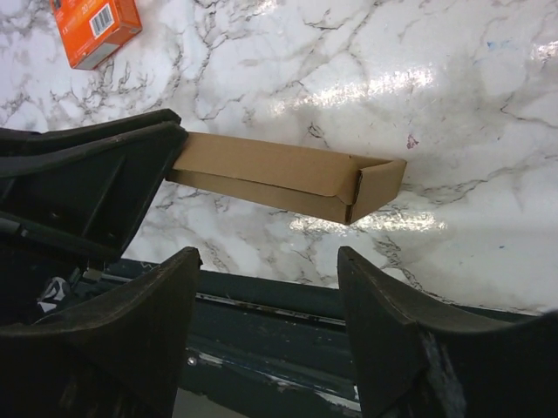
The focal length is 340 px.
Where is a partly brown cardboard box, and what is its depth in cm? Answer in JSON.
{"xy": [320, 183], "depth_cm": 15.1}
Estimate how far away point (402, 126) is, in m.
0.216
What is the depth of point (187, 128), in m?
0.319
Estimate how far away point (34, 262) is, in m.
0.179
